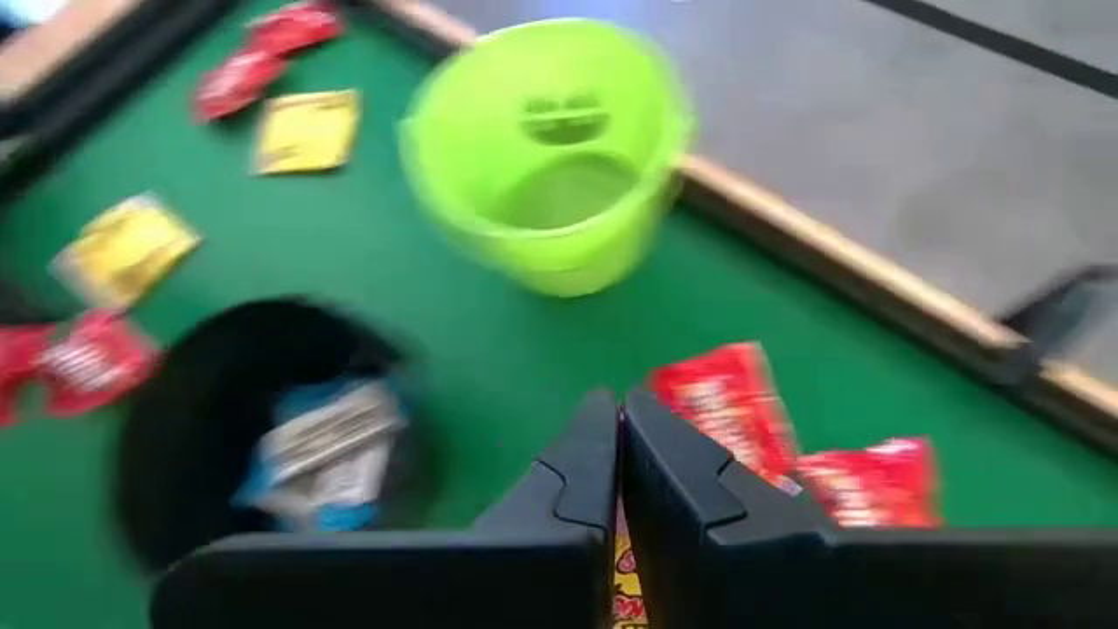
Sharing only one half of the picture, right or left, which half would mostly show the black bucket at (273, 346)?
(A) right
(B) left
B
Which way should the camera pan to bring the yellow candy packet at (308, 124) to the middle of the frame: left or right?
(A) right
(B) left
B
